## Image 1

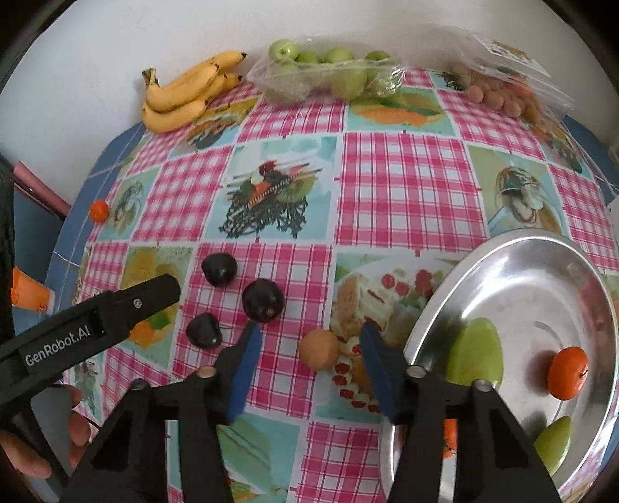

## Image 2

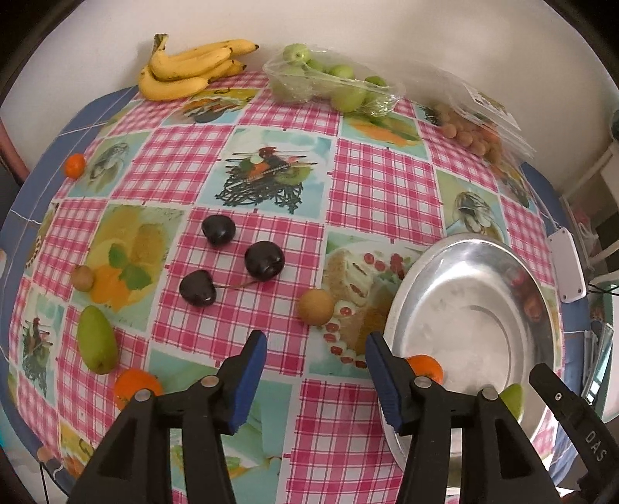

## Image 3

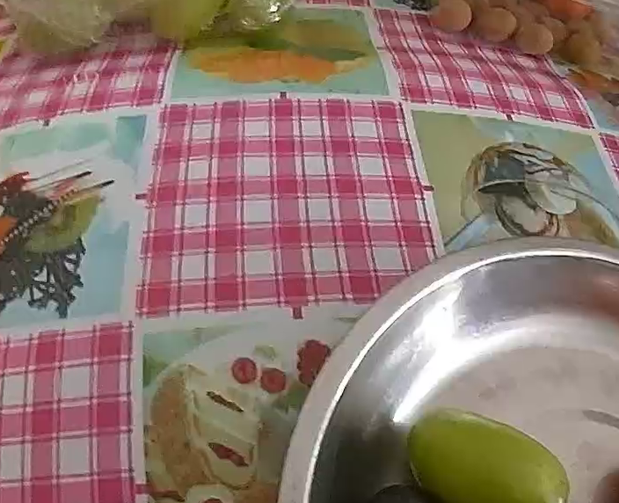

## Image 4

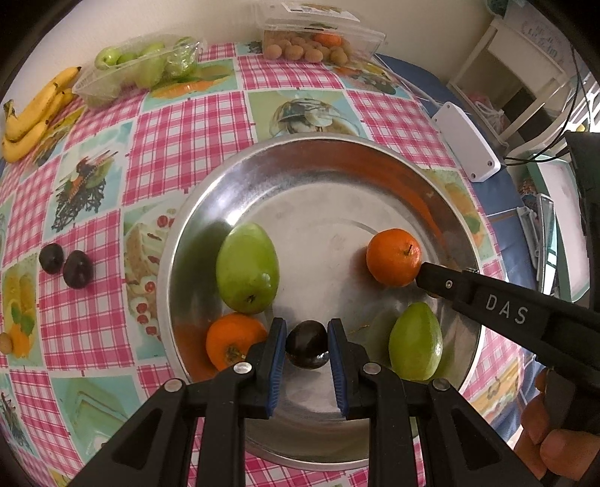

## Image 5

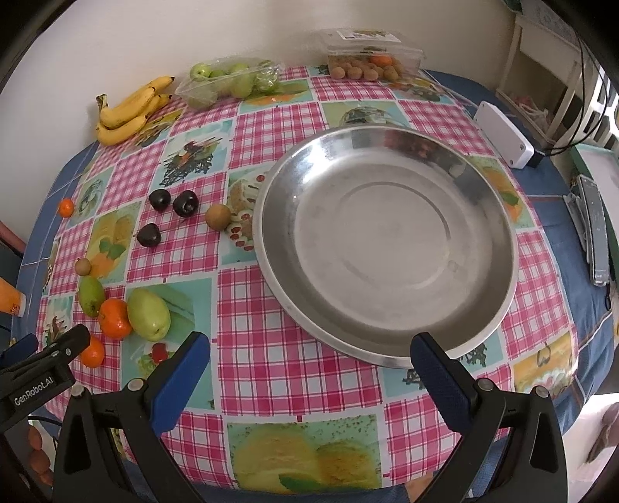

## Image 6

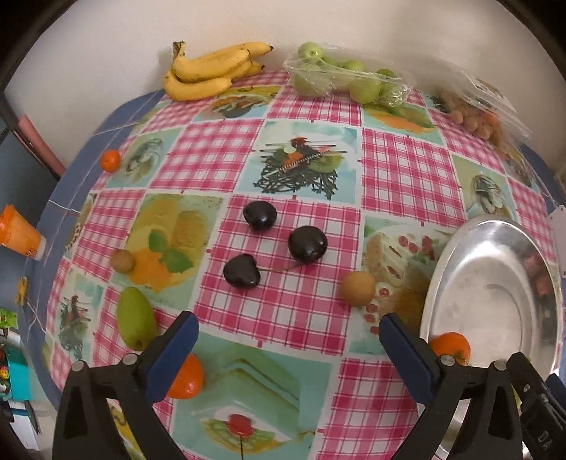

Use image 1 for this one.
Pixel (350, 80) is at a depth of 190 millimeters.
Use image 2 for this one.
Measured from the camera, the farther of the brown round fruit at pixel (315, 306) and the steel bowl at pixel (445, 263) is the steel bowl.
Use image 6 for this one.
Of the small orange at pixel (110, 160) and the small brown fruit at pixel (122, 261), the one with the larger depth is the small orange.
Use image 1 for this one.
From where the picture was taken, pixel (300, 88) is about 209 millimeters away.
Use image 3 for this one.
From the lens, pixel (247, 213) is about 227 millimeters away.
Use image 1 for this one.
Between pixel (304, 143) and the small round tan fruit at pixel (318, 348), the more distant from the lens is pixel (304, 143).
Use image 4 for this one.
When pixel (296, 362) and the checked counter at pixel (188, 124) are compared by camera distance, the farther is the checked counter at pixel (188, 124).
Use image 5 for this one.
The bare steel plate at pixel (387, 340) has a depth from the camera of 155 millimeters.
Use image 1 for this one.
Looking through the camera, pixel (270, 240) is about 183 millimeters away.
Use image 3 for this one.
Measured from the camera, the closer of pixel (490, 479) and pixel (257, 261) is pixel (490, 479).
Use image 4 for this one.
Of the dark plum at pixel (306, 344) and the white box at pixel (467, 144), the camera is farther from the white box.
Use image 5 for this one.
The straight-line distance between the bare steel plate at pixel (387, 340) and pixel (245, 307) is 112 millimeters.
